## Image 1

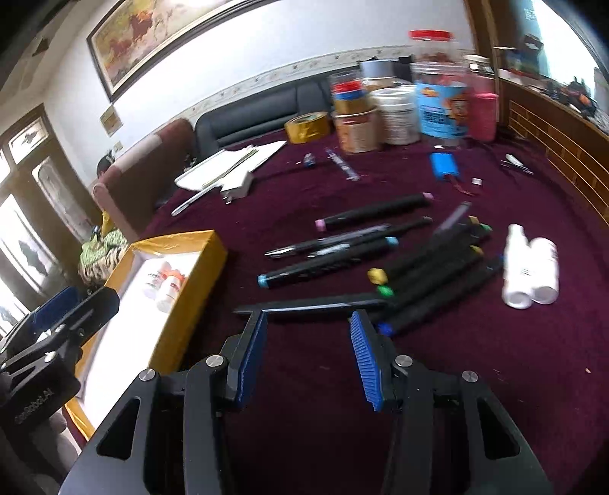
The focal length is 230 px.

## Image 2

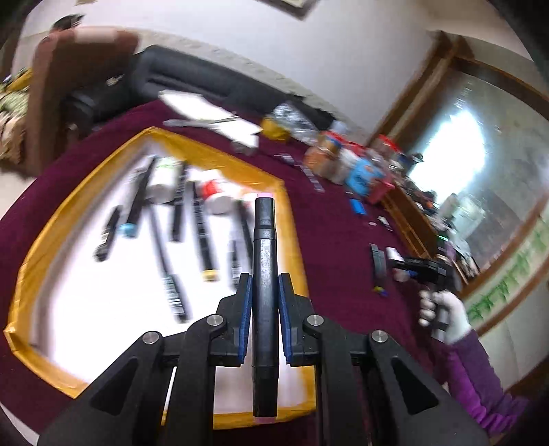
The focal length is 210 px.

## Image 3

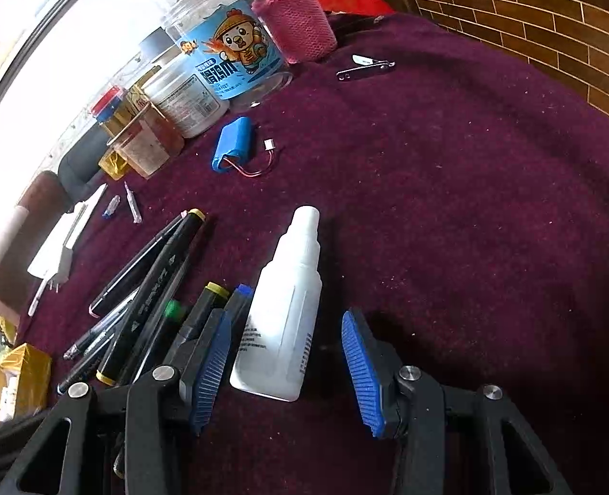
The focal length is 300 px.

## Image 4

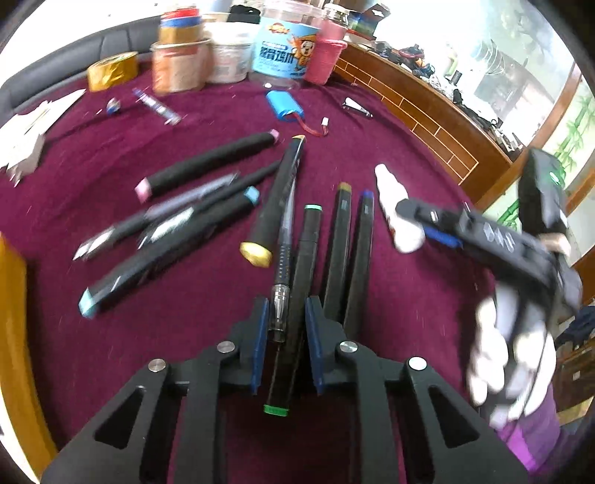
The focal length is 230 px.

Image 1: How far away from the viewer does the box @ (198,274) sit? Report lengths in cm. 24.0 cm from the camera.
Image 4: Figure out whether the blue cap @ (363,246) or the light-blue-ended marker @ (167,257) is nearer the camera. The closer one is the light-blue-ended marker.
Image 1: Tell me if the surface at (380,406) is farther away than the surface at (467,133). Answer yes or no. No.
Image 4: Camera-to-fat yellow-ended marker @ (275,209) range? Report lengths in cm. Somewhere near 15.3 cm.
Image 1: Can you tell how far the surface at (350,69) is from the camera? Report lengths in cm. Roughly 112.7 cm from the viewpoint.
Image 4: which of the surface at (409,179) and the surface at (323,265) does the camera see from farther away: It's the surface at (409,179).
